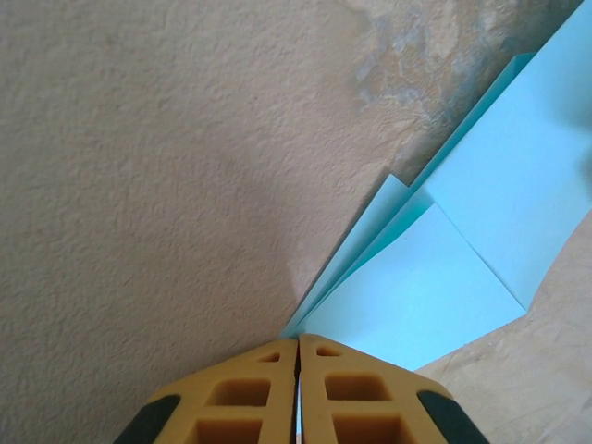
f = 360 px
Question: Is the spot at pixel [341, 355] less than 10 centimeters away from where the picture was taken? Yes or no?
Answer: yes

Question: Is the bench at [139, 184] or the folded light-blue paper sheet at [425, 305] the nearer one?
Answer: the bench

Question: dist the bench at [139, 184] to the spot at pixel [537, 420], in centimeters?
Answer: 27.8 centimeters

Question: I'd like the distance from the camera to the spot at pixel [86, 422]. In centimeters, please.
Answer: 7.3 centimeters

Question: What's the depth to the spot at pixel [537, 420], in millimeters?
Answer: 225 millimeters

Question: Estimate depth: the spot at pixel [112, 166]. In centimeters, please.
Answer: 5.7 centimeters

